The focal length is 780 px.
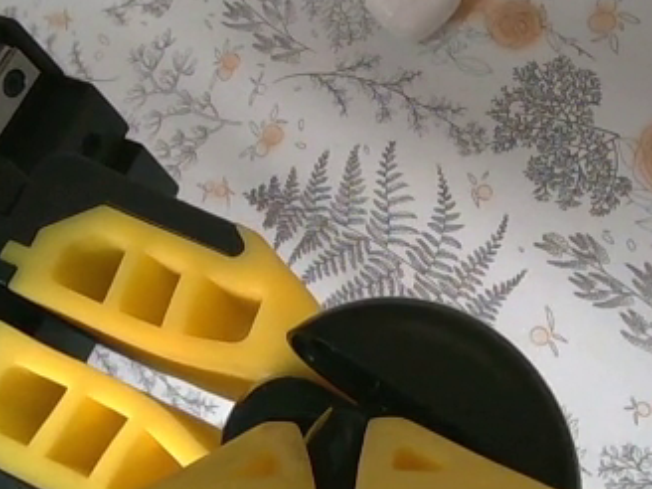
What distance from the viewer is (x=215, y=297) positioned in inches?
5.19

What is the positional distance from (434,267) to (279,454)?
30.7 cm

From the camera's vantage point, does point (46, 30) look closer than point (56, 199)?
No

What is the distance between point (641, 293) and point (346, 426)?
286 millimetres

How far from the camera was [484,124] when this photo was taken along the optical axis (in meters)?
0.390

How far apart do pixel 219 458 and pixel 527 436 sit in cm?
4.3

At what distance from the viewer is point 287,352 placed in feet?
0.407

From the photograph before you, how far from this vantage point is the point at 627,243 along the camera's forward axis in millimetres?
353

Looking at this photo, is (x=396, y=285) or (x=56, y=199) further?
(x=396, y=285)

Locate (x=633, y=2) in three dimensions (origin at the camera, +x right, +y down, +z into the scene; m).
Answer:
(0.151, -0.118, 0.371)

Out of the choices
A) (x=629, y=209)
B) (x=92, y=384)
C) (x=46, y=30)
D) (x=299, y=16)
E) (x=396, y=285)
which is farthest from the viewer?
(x=46, y=30)

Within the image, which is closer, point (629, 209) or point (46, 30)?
point (629, 209)

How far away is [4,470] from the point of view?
0.122 metres

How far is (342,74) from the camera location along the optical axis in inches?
16.78

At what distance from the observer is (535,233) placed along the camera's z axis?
1.213ft

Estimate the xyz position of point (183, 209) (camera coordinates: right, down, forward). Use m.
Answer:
(-0.024, -0.006, 0.133)

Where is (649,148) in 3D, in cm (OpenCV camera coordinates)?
(15.0, -4.5, 35.7)

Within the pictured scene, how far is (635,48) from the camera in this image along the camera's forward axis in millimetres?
367

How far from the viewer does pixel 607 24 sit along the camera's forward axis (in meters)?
0.374

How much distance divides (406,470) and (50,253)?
7.5cm

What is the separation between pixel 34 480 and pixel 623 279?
291mm

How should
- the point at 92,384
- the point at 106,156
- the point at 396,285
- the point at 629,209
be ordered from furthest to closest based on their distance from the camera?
the point at 396,285 → the point at 629,209 → the point at 106,156 → the point at 92,384

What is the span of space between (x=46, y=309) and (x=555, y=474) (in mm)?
84
